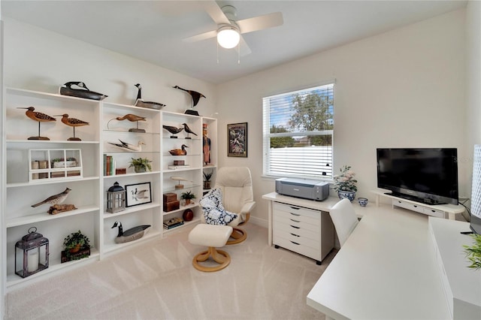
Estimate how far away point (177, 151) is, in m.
3.279
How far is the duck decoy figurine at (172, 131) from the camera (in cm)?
315.8
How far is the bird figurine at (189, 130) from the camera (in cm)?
339.3
